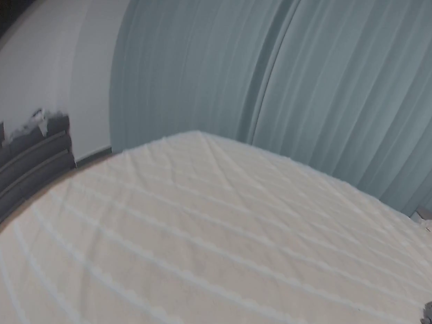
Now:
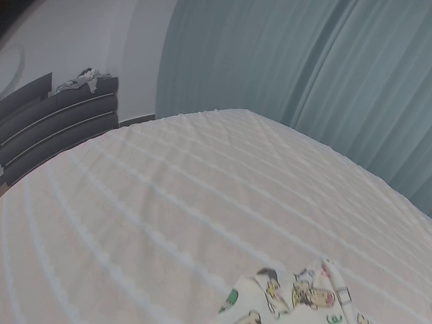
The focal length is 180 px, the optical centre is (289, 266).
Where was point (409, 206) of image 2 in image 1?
[381, 208]
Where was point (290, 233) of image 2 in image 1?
[243, 299]
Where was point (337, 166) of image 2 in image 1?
[299, 181]
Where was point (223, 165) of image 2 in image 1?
[163, 217]
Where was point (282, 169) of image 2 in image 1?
[233, 204]
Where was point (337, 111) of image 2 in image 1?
[294, 117]
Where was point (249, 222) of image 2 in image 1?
[193, 296]
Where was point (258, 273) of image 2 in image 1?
out of view
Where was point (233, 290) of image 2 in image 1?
out of view
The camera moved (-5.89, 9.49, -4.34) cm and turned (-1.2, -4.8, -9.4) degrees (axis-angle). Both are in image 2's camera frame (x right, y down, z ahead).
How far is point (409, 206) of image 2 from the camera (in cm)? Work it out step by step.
Same point in image 1: (381, 208)
Lens distortion: too large to triangulate
Depth ≈ 81.1 cm
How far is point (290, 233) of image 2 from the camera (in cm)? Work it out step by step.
Same point in image 1: (243, 299)
Lens distortion: small
With the camera's turn undone = (243, 299) rotated by (1.2, 4.8, 9.4) degrees = (254, 288)
Disparity in y = 288 − 233 = 55 px
Pixels from centre = 288 − 266 = 22 px
Depth = (focal length × move down − pixels from centre × move ahead) / disparity = (180 × 9.49 − 22 × (-4.34)) / 55 = (1708.2 − (-95.48)) / 55 = 1803.68 / 55 = 32.8 cm
